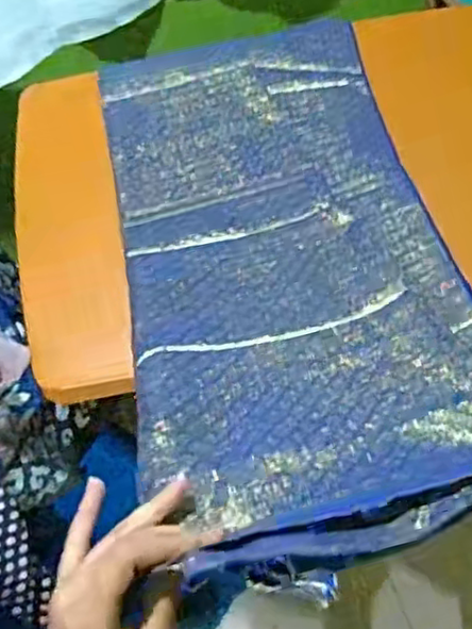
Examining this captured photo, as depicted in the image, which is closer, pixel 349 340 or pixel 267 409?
pixel 267 409

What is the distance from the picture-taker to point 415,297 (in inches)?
21.80

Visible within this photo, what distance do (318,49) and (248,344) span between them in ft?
1.794

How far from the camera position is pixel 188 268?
2.166ft

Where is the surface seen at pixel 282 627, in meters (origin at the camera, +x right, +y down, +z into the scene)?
(0.086, 0.546, 1.234)

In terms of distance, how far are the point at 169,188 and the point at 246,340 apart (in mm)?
290

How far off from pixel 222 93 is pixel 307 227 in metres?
0.307

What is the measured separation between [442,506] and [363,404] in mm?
132

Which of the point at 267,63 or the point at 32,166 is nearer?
the point at 32,166

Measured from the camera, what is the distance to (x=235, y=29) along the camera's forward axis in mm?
1238

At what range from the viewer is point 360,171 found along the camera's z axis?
0.734 m

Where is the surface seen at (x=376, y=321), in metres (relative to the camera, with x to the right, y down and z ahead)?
(0.117, 0.005, 0.550)

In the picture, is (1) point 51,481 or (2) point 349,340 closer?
(2) point 349,340

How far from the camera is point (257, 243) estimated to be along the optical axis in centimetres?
68.4

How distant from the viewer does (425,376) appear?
0.482 metres

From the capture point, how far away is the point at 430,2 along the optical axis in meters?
1.277

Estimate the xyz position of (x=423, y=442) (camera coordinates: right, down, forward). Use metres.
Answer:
(0.121, 0.081, 0.432)

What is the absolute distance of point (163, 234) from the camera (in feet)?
2.399

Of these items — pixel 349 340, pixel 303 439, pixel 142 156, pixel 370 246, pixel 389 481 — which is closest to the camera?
pixel 389 481

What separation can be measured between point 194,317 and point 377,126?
0.366 metres

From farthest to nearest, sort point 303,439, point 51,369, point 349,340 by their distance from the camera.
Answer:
1. point 51,369
2. point 349,340
3. point 303,439

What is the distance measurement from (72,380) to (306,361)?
0.296m

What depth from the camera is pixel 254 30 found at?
1.251 metres
